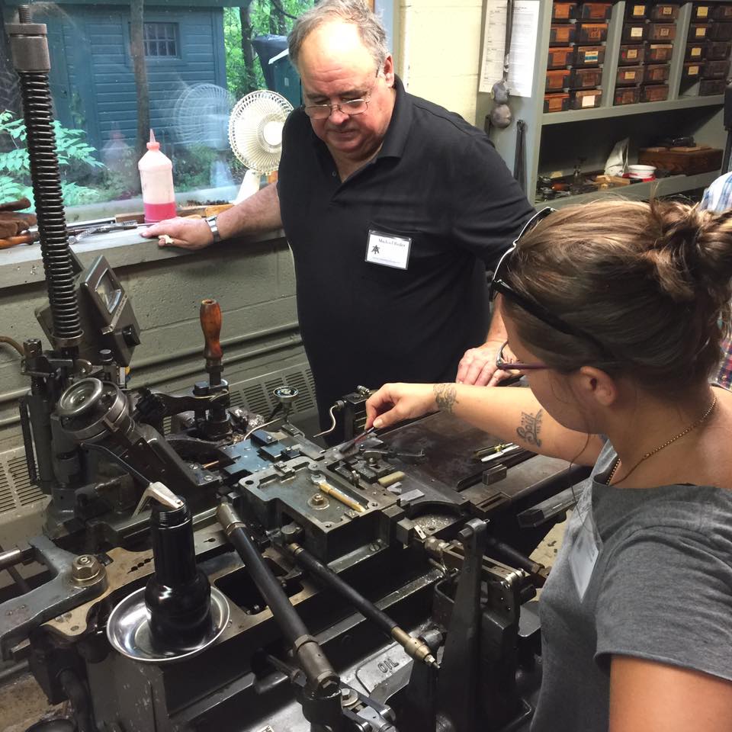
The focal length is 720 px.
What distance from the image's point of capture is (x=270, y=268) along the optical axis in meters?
2.76

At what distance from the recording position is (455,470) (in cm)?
131

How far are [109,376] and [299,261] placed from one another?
0.94 m

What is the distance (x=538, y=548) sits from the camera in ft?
9.05

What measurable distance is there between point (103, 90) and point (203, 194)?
0.52 meters

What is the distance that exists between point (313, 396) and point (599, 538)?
2.21m

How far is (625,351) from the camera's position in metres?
0.80

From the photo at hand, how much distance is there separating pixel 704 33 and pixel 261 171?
2456mm

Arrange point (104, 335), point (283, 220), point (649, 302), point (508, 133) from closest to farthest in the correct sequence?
point (649, 302) → point (104, 335) → point (283, 220) → point (508, 133)

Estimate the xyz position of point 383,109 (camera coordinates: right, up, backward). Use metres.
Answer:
(0.04, 0.66, -1.86)

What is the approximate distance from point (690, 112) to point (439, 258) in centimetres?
297

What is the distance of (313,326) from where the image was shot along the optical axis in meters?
2.11

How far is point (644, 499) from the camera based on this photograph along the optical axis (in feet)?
2.74

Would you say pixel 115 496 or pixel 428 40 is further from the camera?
pixel 428 40

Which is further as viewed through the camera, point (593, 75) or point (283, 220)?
point (593, 75)

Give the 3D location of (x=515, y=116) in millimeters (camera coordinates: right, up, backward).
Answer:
(629, 1048, -3043)

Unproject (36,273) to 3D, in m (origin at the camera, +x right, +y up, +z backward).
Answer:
(-1.00, 0.28, -2.20)

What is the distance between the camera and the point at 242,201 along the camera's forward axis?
2.53 metres

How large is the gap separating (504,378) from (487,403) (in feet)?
0.91

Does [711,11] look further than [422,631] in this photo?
Yes

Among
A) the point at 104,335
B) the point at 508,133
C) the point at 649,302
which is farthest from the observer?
the point at 508,133

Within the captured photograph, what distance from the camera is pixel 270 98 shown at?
8.34 ft

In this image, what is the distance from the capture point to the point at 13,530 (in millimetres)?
2365
